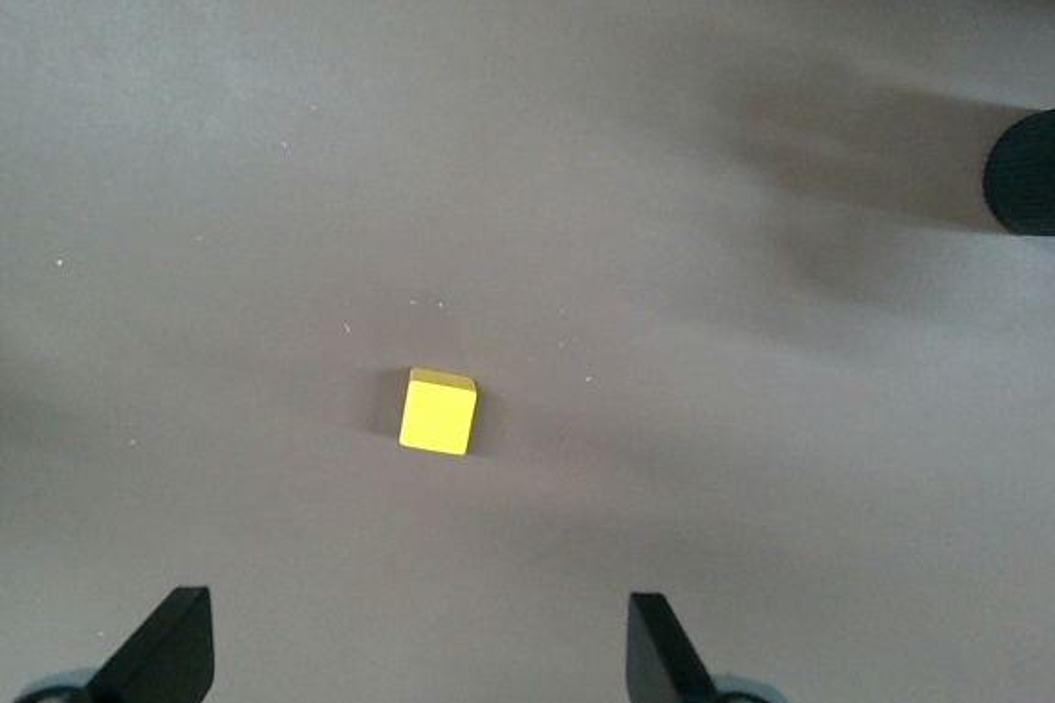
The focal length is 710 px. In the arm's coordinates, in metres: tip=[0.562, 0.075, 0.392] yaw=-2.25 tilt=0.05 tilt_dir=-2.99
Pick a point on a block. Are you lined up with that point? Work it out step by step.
Block: at (442, 400)
Spot straight below the gripper: (434, 352)
Offset right in the picture ≈ 0.005 m
Offset up in the picture ≈ -0.028 m
Picture right, in the arm's axes = (cos(yaw), sin(yaw)) = (cos(-2.25), sin(-2.25)) = (-0.628, -0.778)
Picture up, in the arm's axes = (-sin(yaw), cos(yaw)) = (0.778, -0.628)
Move = offset right × picture right + offset up × picture up = 0.005 × (-0.628, -0.778) + (-0.028) × (0.778, -0.628) = (-0.025, 0.014) m
Goal = tip + move = (0.562, 0.075) + (-0.025, 0.014) = (0.537, 0.089) m
Length of the move = √((-0.025)² + 0.014²) = 0.029 m
Lined up (within 0.02 m)? 0.029 ≥ 0.02, so no
